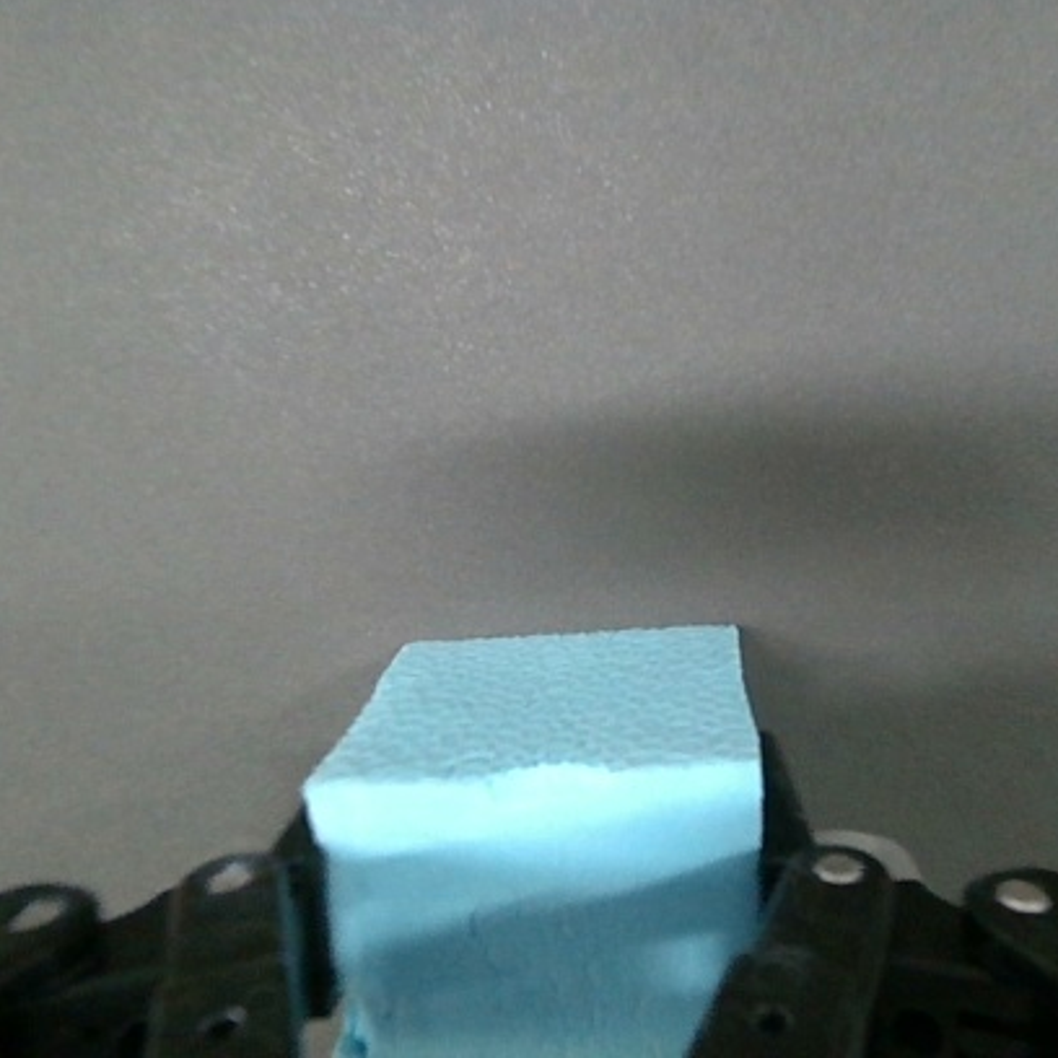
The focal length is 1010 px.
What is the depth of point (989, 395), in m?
0.166
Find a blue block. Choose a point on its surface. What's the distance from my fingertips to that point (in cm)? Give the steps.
Where the fingertips would meet: at (564, 826), depth: about 16.4 cm
Blue block: at (535, 812), depth: about 12.3 cm
Ahead = object depth - fingertip depth = 12.3 - 16.4 = -4.1 cm
Right of the fingertips: about -0.1 cm
Down from the fingertips: about -1.7 cm
Total distance = sqrt(ahead^2 + right^2 + down^2) = sqrt((-4.1)^2 + (-0.1)^2 + (-1.7)^2) = 4.4 cm
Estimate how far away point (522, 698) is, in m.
0.146
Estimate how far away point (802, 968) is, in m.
0.092
